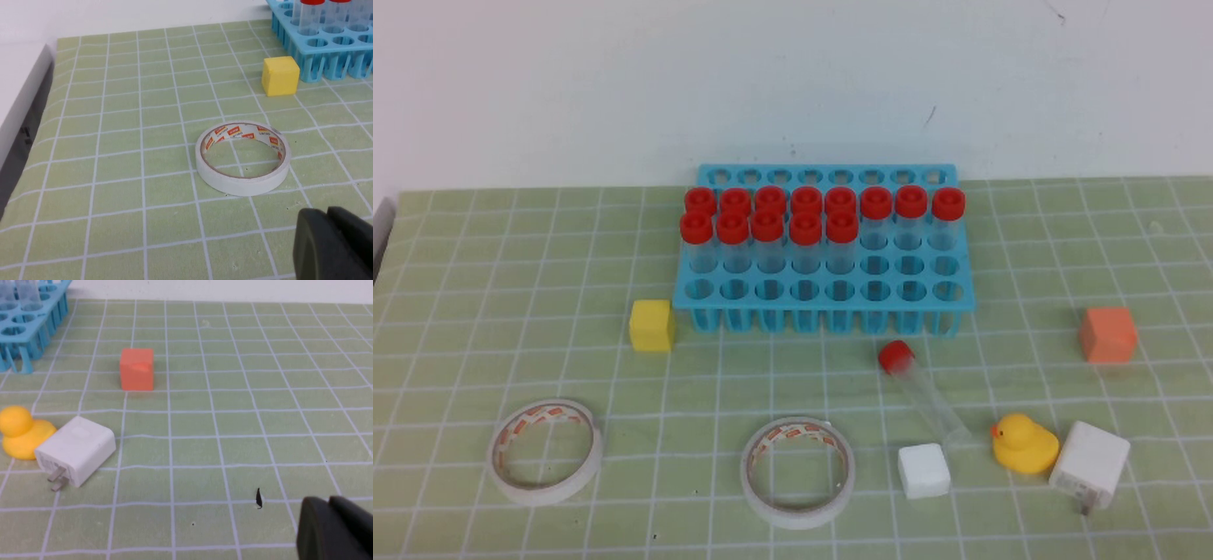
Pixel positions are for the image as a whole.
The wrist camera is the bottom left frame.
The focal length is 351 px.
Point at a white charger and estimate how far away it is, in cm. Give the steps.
Pixel: (76, 449)
Edges: (49, 474), (106, 427)
Apparent size = √((106 − 49)² + (474 − 427)²) = 74 px
Actual size ≈ 6.7 cm
Depth = focal length × actual size / apparent size = 351 × 6.7 / 74 = 31.8 cm
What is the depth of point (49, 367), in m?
0.467
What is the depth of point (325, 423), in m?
0.398
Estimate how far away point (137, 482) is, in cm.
32.5
